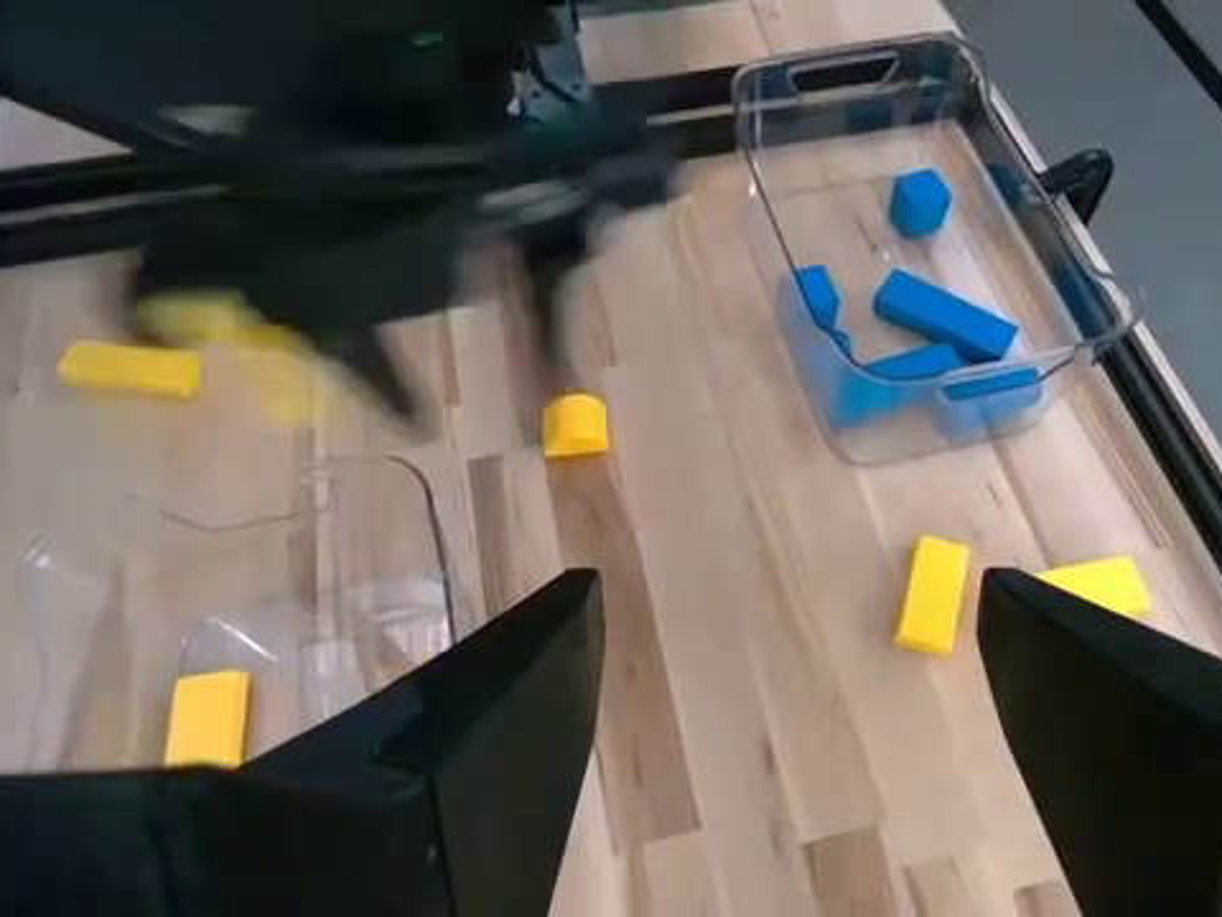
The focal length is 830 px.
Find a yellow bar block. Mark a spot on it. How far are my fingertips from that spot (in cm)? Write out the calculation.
Where the fingertips would meet: at (805, 603), depth ≈ 10.9 cm
Yellow bar block: at (156, 370), depth ≈ 49.9 cm
Ahead = object depth - fingertip depth = 49.9 - 10.9 = 39.0 cm
Right of the fingertips ≈ -35.7 cm
Down from the fingertips ≈ -7.4 cm
Straight-line distance = √(ahead² + right² + down²) = √(39.0² + (-35.7)² + (-7.4)²) = 53.4 cm
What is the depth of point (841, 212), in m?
0.599
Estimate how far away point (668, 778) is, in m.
0.408
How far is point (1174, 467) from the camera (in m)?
0.494
